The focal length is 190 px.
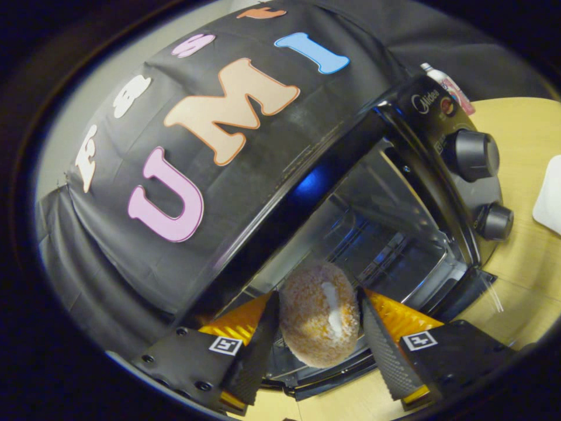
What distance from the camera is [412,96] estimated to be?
0.195 ft

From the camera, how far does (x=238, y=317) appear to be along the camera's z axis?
10.1 centimetres

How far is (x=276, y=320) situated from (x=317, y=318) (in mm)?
34

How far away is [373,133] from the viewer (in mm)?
73

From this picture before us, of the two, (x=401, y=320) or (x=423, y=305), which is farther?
(x=423, y=305)

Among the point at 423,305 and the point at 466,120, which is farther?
the point at 423,305

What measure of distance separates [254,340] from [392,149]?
13.7 cm

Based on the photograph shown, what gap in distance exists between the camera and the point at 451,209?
0.273 feet

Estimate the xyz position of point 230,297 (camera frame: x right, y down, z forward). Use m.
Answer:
(-0.028, 0.051, 0.088)

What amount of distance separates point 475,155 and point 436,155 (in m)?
0.03

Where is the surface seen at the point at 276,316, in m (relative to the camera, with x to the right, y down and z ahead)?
(-0.007, 0.084, 0.114)

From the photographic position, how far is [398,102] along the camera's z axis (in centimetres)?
6.1

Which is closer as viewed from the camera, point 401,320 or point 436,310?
point 401,320

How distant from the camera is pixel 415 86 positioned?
0.06 m

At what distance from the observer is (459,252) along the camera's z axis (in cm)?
9.9

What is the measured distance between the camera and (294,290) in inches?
4.51

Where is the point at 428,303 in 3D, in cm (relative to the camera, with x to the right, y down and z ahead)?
(12.5, 9.6, 11.1)

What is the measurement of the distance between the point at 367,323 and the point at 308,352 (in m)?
0.05

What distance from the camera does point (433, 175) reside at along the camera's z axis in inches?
3.03

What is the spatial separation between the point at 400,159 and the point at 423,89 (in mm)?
51
